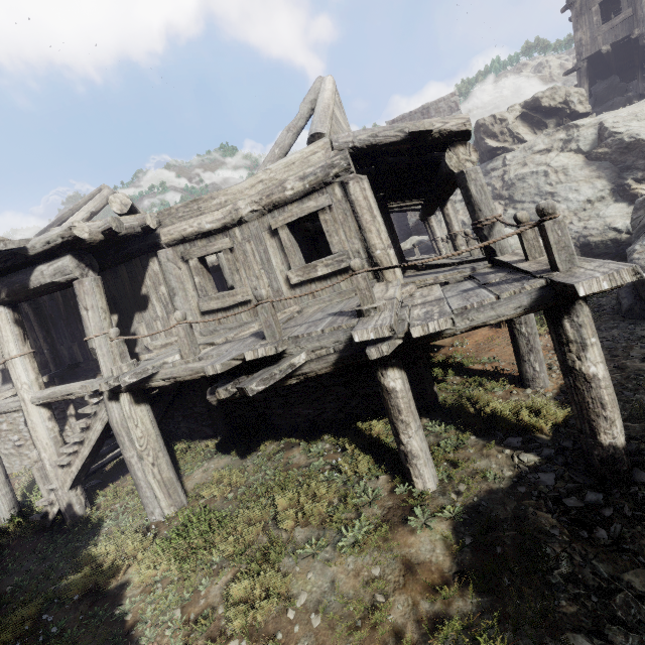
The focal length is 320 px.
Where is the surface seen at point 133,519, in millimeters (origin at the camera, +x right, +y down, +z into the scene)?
(-3692, 3849, 6301)

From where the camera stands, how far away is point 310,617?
11.3 feet

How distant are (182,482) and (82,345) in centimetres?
493

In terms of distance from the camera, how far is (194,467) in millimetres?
7375

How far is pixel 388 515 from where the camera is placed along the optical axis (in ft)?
14.4

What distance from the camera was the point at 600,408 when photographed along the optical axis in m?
3.62

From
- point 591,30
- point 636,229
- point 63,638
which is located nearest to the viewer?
point 63,638

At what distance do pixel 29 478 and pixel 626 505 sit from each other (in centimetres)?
1398

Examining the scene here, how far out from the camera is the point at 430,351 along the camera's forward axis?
9406 mm

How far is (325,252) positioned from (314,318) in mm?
8273

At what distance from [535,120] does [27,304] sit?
20394 millimetres

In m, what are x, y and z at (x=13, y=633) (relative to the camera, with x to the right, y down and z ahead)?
(-4.23, 4.26, 4.42)

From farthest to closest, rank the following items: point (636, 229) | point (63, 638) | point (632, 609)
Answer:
point (636, 229) → point (63, 638) → point (632, 609)

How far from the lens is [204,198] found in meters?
7.10

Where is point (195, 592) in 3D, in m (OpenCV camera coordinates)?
(-1.68, 3.56, 4.25)

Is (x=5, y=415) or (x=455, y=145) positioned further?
(x=5, y=415)

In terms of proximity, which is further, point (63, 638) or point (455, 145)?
point (455, 145)

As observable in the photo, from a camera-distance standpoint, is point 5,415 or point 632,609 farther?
point 5,415

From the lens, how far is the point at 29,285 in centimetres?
586

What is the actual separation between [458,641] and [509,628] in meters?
0.46

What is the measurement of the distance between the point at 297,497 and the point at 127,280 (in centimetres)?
655

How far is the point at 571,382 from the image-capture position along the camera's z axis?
3760mm

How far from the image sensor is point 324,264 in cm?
654
